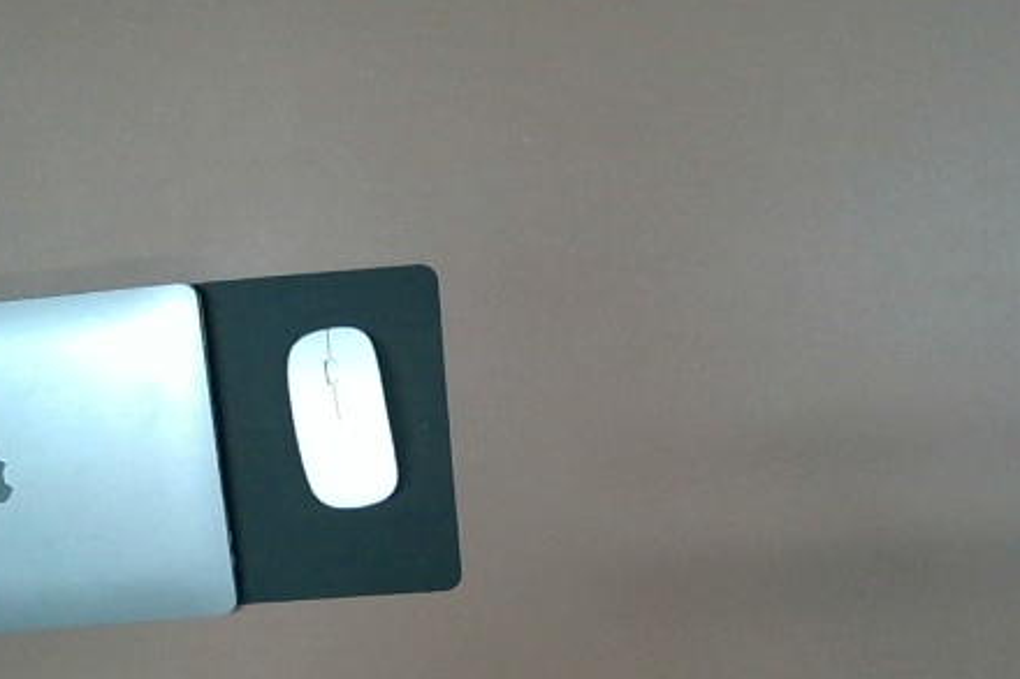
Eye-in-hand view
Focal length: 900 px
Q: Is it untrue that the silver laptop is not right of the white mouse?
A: no
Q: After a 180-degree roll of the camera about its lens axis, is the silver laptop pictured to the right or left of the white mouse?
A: right
